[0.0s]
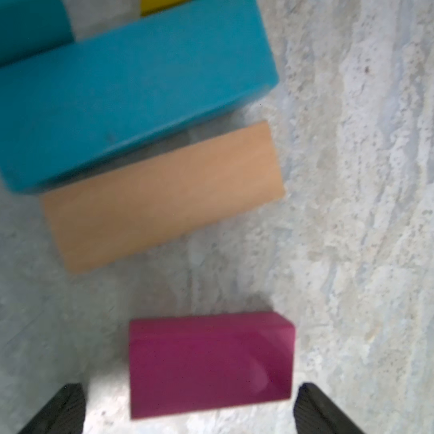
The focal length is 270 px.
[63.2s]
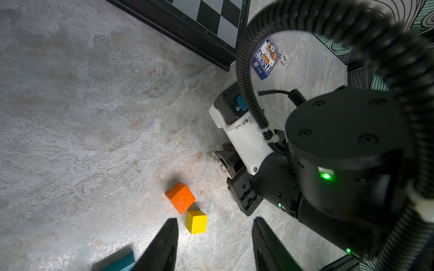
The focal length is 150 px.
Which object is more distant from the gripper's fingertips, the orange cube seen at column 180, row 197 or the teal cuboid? teal cuboid
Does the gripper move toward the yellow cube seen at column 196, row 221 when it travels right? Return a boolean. False
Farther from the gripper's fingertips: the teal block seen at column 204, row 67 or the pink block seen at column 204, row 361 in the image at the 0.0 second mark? teal block
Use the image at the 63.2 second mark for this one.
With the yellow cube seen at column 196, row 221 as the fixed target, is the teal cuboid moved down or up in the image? up
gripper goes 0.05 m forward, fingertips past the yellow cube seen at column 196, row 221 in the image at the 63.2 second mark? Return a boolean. False
